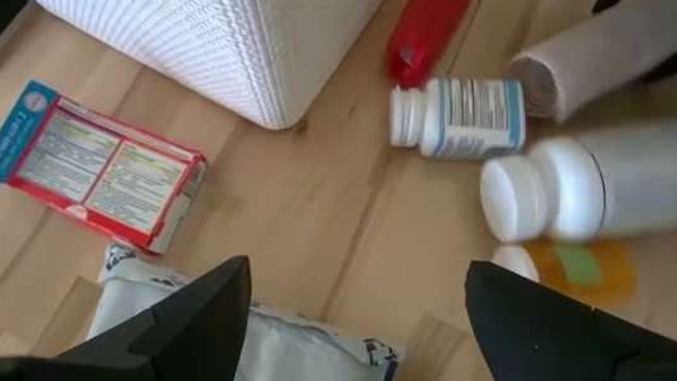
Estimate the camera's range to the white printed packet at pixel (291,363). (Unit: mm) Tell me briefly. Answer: Roughly 216 mm.
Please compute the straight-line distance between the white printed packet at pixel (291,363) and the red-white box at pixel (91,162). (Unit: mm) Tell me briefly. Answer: About 202 mm.
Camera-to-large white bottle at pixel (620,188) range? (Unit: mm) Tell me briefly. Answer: 251 mm or so.
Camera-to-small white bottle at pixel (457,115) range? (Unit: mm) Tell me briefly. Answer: Depth: 283 mm.
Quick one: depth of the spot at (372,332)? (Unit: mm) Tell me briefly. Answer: About 269 mm.
